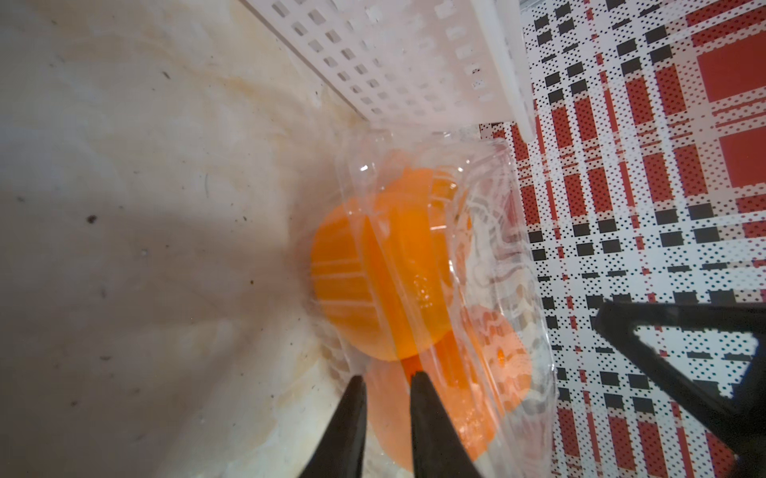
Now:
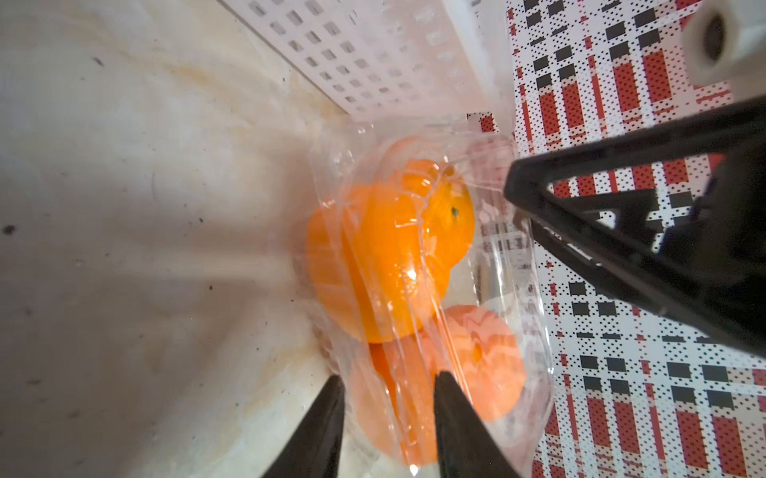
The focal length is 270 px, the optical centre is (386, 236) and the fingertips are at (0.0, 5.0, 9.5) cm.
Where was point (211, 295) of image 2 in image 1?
[252, 288]
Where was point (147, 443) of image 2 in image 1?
[195, 425]
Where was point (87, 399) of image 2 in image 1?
[147, 378]
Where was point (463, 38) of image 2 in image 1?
[493, 50]
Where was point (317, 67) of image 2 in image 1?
[348, 81]
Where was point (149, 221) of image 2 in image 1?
[202, 217]
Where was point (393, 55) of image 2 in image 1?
[422, 68]
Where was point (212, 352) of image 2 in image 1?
[252, 343]
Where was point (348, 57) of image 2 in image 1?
[379, 71]
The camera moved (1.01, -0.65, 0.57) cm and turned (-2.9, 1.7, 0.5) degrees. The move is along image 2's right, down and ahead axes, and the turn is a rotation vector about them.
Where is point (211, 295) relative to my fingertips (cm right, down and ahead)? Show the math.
Same point in image 1: (252, 288)
Lens distortion: small
With the camera's turn undone = (252, 288) rotated by (2.9, -1.7, -0.5) degrees = (243, 276)
Shift in x = 243 - 211 = 32 px
Pixels from centre = 243 - 386 = -143 px
Depth = (focal length * move right - pixels from centre * move ahead) / shift = (270 * 1.01 - (-143) * 0.57) / 32 = (272.7 - (-81.51)) / 32 = 354.21 / 32 = 11.1 cm
Right of the camera ~ -7.3 cm
Down from the camera ~ 2.3 cm
From the fingertips = (right, down, depth) - fingertips = (-7.3, 2.3, 11.1) - (0.0, 5.0, 9.5) = (-7.3, -2.7, 1.6) cm
If I closed now, would that point be between the fingertips? no
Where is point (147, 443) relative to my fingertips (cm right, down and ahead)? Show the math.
Same point in image 1: (195, 425)
Lens distortion: small
With the camera's turn undone = (195, 425) rotated by (2.9, -1.7, -0.5) degrees = (191, 411)
Shift in x = 191 - 147 = 44 px
Pixels from centre = 191 - 386 = -195 px
Depth = (focal length * move right - pixels from centre * move ahead) / shift = (270 * 1.01 - (-195) * 0.57) / 44 = (272.7 - (-111.15)) / 44 = 383.85 / 44 = 8.7 cm
Right of the camera ~ -7.8 cm
Down from the camera ~ 6.3 cm
From the fingertips = (right, down, depth) - fingertips = (-7.8, 6.3, 8.7) - (0.0, 5.0, 9.5) = (-7.8, 1.3, -0.8) cm
If I closed now, would that point be between the fingertips? no
